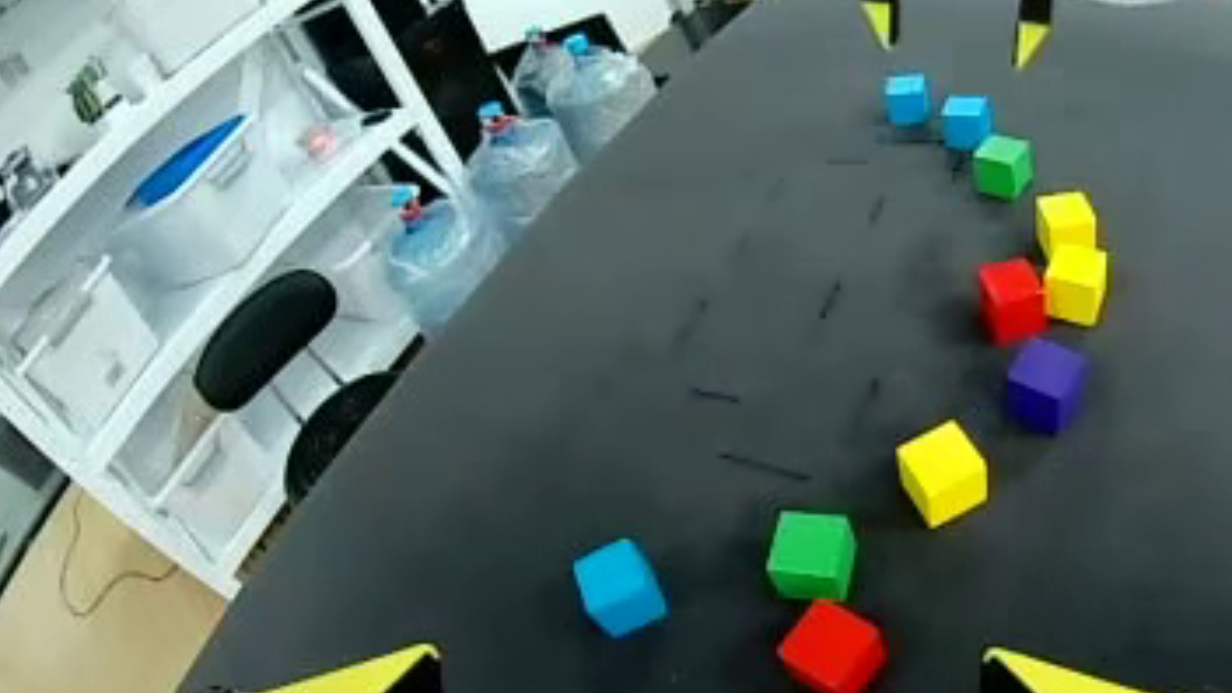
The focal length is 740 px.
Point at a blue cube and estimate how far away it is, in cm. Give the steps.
Pixel: (621, 593)
Edge pixels: (598, 550), (637, 628)
Size in pixels = √((637 − 598)² + (628 − 550)²) = 87 px
Physical size ≈ 4.1 cm
Depth = focal length × physical size ÷ size in pixels = 740 × 4.1 ÷ 87 = 34.9 cm
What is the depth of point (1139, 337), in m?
0.352
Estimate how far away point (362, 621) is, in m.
0.391
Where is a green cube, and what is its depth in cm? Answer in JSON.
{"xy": [817, 547], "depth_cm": 30.6}
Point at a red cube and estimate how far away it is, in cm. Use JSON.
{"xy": [831, 652], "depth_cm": 27.1}
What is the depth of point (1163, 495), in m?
0.292
